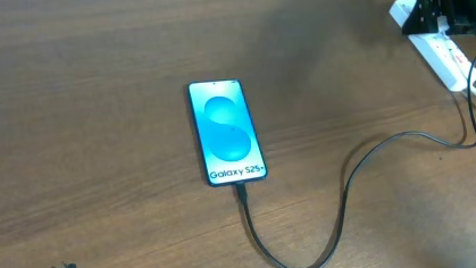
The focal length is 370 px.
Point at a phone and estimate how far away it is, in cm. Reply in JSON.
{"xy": [234, 162], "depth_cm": 46.3}
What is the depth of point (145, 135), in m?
0.466
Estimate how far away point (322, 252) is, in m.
0.437
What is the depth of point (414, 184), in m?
0.516
